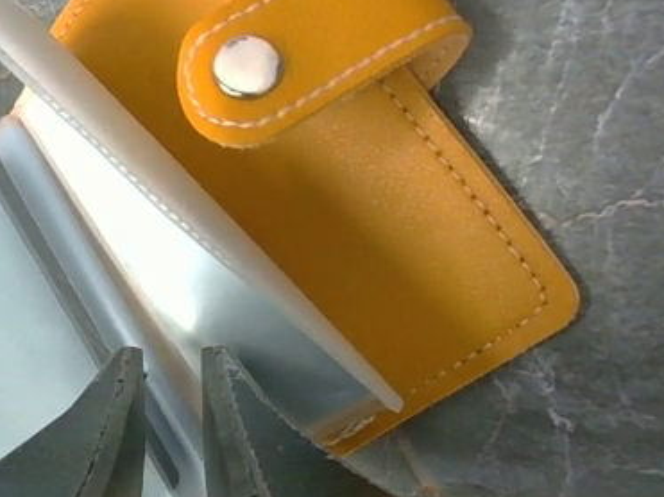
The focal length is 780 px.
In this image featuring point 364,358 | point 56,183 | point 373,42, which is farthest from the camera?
point 56,183

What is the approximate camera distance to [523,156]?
12.5 cm

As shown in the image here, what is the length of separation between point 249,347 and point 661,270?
65 mm

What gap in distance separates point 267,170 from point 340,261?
0.068 ft

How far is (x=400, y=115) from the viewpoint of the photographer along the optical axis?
0.422 ft

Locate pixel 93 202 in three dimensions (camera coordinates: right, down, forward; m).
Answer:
(-0.049, -0.010, 0.154)

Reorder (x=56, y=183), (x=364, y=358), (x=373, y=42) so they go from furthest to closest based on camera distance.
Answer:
(x=56, y=183), (x=364, y=358), (x=373, y=42)

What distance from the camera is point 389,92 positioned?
129 millimetres

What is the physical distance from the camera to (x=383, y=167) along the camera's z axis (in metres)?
0.13

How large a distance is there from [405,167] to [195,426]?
62mm

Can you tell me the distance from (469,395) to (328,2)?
6.6 centimetres

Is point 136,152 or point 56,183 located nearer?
point 136,152

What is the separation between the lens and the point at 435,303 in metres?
0.13

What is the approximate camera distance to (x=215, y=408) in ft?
0.36

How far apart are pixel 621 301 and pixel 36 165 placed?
0.376 ft

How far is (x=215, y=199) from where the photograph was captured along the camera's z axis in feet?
0.46

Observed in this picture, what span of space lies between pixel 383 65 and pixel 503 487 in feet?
0.23

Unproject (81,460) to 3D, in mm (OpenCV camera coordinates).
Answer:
(-29, 24, 85)

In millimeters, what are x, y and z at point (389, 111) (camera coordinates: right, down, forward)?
(9, -22, 129)

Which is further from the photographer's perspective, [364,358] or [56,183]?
[56,183]

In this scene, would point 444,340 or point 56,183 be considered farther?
point 56,183

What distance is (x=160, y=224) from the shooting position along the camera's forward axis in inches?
5.70

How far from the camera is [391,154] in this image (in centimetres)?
13.0
